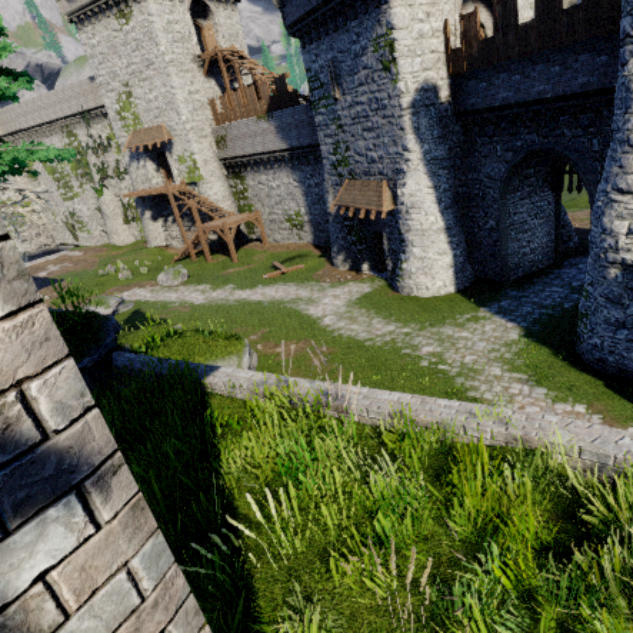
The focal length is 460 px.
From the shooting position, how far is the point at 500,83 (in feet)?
62.1

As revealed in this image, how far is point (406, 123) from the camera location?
2124 centimetres

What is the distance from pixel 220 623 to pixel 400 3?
74.2 ft

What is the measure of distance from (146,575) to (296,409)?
18.2 ft

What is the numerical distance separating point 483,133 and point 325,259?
1540 cm

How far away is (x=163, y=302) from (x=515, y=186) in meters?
23.5

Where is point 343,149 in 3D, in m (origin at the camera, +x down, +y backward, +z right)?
(-9.70, -27.10, 1.77)

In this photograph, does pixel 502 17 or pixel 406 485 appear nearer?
pixel 406 485

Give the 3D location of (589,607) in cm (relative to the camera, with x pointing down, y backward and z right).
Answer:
(228, -324, 213)

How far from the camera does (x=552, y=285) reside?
70.9 ft

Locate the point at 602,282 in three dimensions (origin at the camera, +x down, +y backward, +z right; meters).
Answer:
(-1.10, -13.61, 9.14)

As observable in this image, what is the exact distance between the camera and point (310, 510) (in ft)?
16.4

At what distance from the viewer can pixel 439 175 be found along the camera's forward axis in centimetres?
2204

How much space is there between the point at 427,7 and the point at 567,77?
747cm

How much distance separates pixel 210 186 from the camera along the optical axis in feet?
138

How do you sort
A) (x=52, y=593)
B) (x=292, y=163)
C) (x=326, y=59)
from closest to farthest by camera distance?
(x=52, y=593)
(x=326, y=59)
(x=292, y=163)

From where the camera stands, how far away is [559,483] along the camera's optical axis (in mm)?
4360

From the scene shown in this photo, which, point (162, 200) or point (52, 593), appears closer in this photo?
point (52, 593)

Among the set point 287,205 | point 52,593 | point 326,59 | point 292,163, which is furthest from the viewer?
point 287,205

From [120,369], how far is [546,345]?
46.8ft

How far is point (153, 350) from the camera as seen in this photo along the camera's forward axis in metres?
14.6

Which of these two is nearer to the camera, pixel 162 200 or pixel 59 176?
pixel 162 200

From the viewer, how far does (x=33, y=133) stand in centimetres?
5774
